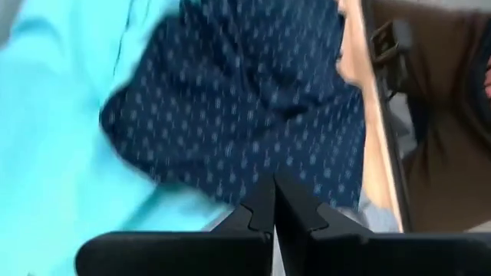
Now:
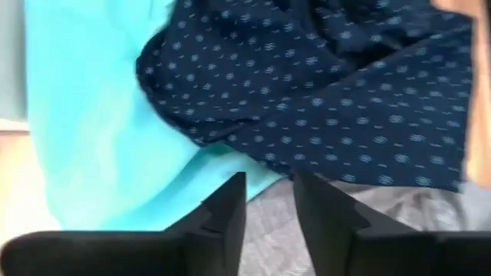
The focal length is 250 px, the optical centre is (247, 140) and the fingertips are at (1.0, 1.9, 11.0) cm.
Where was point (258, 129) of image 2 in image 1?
[208, 169]
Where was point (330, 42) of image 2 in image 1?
[263, 102]
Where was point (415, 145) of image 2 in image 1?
[327, 178]
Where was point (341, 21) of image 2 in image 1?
[271, 87]
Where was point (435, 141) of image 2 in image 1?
[341, 174]
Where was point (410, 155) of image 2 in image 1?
[324, 185]
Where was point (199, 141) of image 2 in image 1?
[157, 180]
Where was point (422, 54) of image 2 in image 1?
[329, 112]
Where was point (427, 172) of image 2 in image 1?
[335, 197]
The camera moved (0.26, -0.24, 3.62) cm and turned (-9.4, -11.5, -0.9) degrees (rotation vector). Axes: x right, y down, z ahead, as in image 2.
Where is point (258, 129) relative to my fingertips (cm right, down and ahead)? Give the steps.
Match in image 1: (208, 169)
Lens distortion: small
Corrected for the turn = (208, 169) rotated by (9.4, 11.5, 0.9) degrees = (259, 127)
Parallax in y = 127 - 129 = -2 px, too small to triangulate
Depth: about 16.0 cm
Right of the camera = (x - centre x) * depth / focal length = (258 - 247) * 16.0 / 250 = 0.7 cm
Down from the camera = (y - centre y) * depth / focal length = (129 - 140) * 16.0 / 250 = -0.7 cm
Offset = (right, down, depth) - fingertips = (0.7, -0.7, 16.0) - (1.0, 1.9, 11.0) = (-0.3, -2.6, 5.0) cm
Between the fingers? no
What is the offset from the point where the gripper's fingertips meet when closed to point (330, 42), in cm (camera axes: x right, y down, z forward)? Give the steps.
Match in image 1: (263, 102)
Lens distortion: small
Corrected for the turn = (263, 102) rotated by (9.4, 11.5, 0.9) degrees = (318, 57)
Parallax in y = 57 - 42 = 15 px
Pixels from centre = 57 - 140 = -83 px
Depth = (focal length * move down - pixels from centre * move ahead) / parallax = (250 * (-0.24) - (-83) * 3.62) / 15 = (-60 - (-300.46)) / 15 = 240.46 / 15 = 16.0 cm
Right of the camera = (x - centre x) * depth / focal length = (330 - 247) * 16.0 / 250 = 5.3 cm
Down from the camera = (y - centre y) * depth / focal length = (42 - 140) * 16.0 / 250 = -6.3 cm
Offset = (right, down, depth) - fingertips = (5.3, -6.3, 16.0) - (1.0, 1.9, 11.0) = (4.3, -8.2, 5.0) cm
Between the fingers? no
